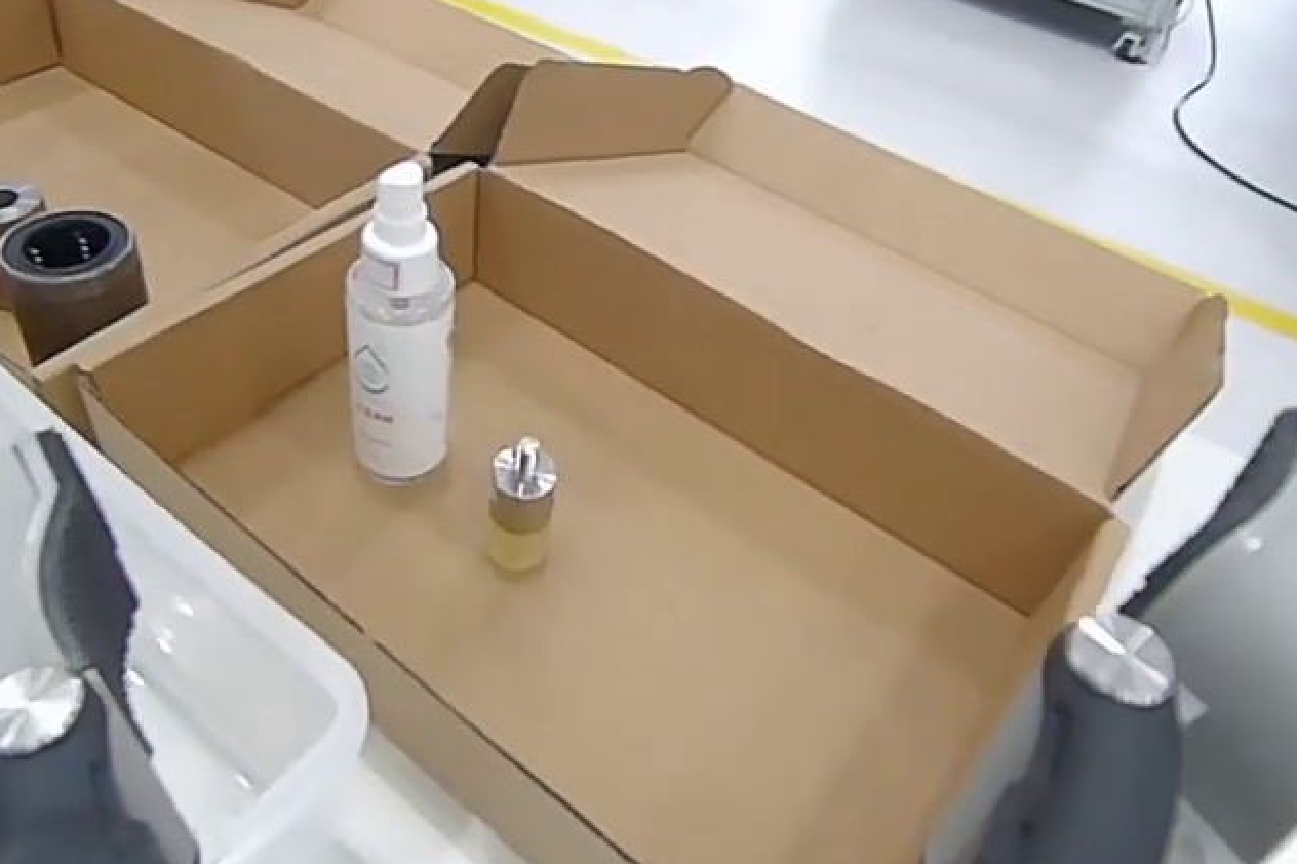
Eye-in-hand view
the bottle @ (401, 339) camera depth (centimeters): 36.0
